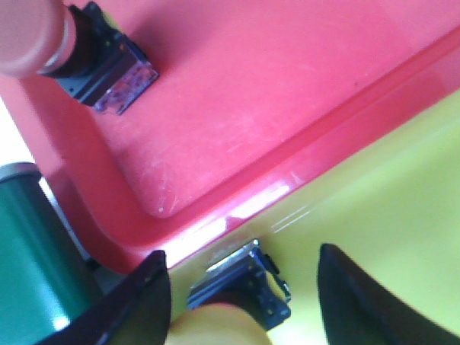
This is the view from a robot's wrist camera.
range to the yellow tray at pixel (396, 198) from gripper tips: 9.5 cm
offset from gripper axis to the yellow button at pixel (229, 328): left 0.6 cm, then down 0.8 cm
fingertips → the red button at pixel (72, 46): 10.8 cm
the yellow button at pixel (229, 328) observed depth: 10.8 cm
